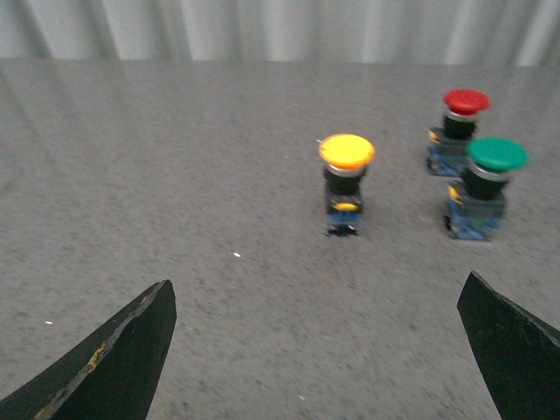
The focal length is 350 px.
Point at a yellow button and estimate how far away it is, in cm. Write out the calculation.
Location: (348, 152)
Edges: (319, 152), (374, 152)
Span in the image = 374 - 319 = 55 px
True span ≈ 3.8 cm
Distance from the camera = focal length × true span / span in the image = 350 × 3.8 / 55 = 24.2 cm
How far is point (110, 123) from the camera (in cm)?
46.8
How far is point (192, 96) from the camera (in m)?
0.525
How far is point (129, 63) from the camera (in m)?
0.672
